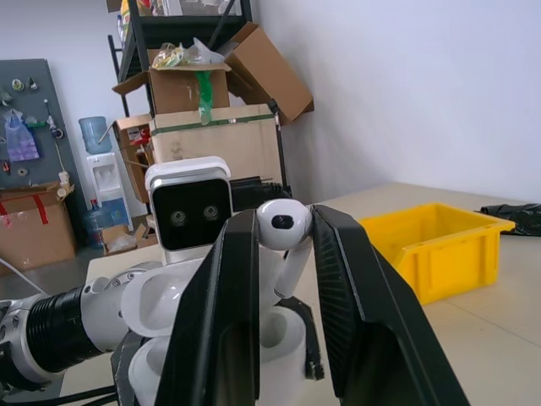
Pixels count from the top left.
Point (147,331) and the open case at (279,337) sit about 1.7 inches from each other.
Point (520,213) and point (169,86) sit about 37.1 inches from each other.
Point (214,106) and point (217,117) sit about 1.6 inches from each other.
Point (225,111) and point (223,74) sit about 4.6 inches from each other.
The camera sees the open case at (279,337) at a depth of 4.0 inches.
